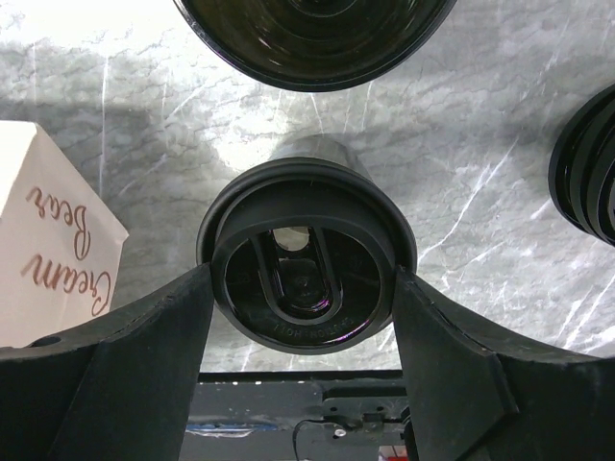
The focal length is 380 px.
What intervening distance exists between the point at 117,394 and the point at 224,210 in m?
0.079

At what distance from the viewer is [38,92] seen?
218mm

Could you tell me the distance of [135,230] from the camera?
260 millimetres

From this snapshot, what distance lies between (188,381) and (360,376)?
231mm

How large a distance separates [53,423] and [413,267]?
0.400 feet

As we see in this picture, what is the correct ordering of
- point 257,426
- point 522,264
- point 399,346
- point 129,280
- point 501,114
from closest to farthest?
1. point 399,346
2. point 501,114
3. point 522,264
4. point 129,280
5. point 257,426

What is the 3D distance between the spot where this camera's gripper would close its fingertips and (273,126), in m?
0.109

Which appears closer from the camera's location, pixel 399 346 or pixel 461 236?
pixel 399 346

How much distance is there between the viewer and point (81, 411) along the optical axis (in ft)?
0.217

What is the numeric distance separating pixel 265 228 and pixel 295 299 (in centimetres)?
3.9

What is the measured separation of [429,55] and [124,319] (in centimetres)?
19.2

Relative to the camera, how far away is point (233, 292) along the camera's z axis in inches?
5.87

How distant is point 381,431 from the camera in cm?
34.1

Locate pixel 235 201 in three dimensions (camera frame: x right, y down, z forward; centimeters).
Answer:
(-3.0, -1.0, 14.3)

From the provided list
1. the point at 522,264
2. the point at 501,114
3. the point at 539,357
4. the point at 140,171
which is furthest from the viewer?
the point at 522,264

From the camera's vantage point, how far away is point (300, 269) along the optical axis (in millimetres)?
149

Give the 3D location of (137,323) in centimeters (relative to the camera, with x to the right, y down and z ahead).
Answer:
(-4.2, 2.2, 8.8)

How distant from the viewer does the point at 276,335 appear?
0.516 ft

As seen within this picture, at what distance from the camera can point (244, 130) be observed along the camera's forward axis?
224mm

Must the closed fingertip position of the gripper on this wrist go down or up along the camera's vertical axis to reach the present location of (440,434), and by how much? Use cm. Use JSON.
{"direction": "down", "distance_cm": 3.1}

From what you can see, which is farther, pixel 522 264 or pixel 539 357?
pixel 522 264

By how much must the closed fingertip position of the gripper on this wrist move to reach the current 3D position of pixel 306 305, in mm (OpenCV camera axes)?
(2, 13, 4)

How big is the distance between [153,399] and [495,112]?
0.216 m

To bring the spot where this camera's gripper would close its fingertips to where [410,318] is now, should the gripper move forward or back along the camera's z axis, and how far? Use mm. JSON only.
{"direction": "back", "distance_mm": 32}

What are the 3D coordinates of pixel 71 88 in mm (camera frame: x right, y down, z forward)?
(-141, -81, 216)

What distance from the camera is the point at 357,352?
0.308 meters

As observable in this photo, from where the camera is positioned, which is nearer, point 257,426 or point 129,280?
point 129,280
